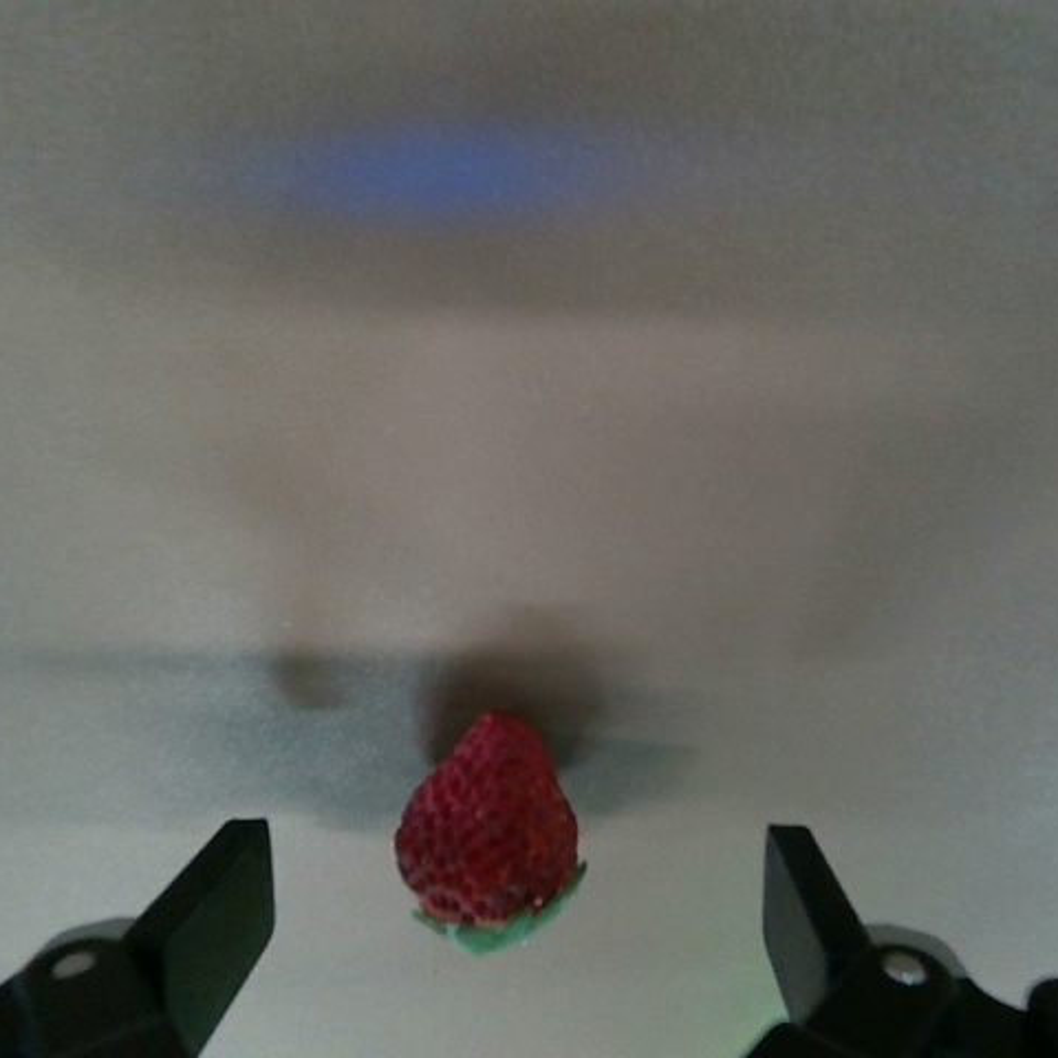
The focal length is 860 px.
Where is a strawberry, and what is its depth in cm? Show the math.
Pixel: (486, 836)
Opposite edges: (396, 863), (564, 795)
Size in pixels = √((564 - 396)² + (863 - 795)²) = 181 px
Real size ≈ 2.9 cm
Distance from the camera = focal length · real size / size in pixels = 860 · 2.9 / 181 = 13.8 cm
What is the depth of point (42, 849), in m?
0.160
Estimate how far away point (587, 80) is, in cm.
9.2
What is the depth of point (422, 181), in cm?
9.6
